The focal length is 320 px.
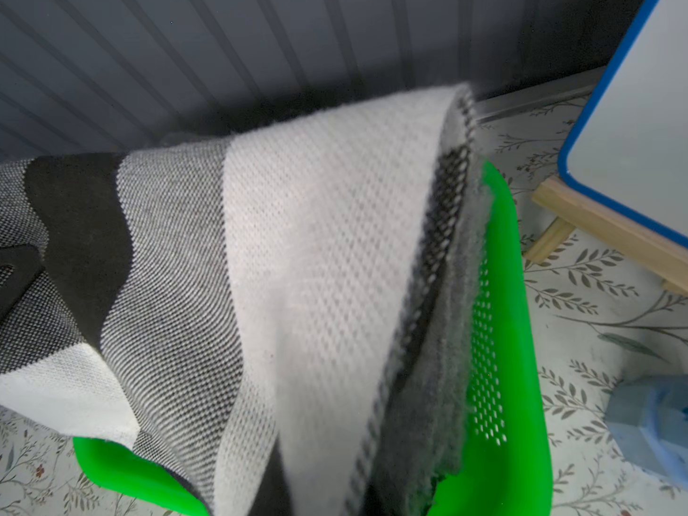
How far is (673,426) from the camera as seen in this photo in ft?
0.594

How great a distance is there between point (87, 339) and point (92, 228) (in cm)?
5.4

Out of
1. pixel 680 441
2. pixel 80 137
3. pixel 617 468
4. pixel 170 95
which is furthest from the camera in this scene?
pixel 80 137

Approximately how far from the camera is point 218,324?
116 mm

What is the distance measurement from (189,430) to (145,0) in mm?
324

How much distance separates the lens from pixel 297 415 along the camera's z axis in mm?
69

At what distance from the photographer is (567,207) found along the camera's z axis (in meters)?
0.221

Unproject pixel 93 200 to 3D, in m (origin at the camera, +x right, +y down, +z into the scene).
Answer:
(-0.131, -0.028, 0.157)

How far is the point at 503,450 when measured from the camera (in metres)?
0.191

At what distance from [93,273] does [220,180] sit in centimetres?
9.9

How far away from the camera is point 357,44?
0.296 m

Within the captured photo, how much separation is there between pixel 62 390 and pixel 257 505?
0.184m

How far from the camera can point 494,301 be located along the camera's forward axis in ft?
0.694

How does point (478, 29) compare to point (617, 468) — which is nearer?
point (617, 468)

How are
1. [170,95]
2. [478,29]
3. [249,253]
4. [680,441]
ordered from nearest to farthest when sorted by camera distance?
[249,253], [680,441], [478,29], [170,95]

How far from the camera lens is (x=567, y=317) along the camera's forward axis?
0.277m

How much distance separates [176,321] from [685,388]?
0.261 meters

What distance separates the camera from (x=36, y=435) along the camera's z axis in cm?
41.5

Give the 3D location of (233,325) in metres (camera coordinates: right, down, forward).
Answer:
(-0.040, 0.023, 0.113)

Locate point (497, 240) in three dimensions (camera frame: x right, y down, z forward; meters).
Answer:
(0.102, -0.011, 0.220)

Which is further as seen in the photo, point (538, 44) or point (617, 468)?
point (538, 44)

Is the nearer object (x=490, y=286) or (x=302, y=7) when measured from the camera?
(x=490, y=286)

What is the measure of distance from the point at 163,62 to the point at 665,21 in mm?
377
